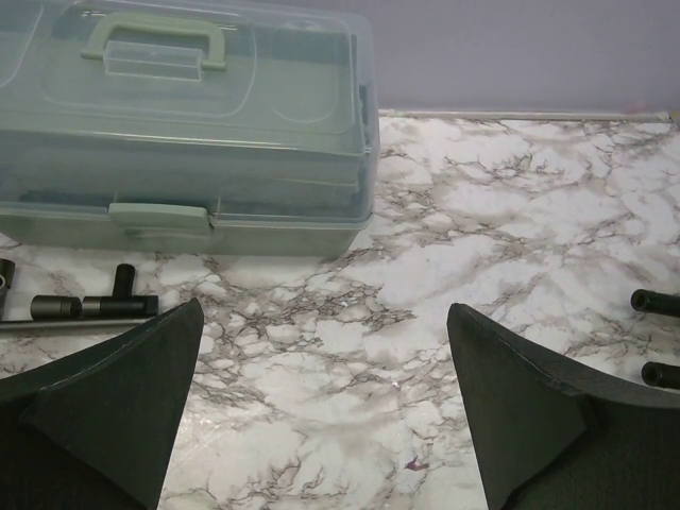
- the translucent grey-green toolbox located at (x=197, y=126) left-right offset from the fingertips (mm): left by 115
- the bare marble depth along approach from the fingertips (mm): 94
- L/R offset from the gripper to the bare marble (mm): left by 14
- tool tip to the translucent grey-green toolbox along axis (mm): 226
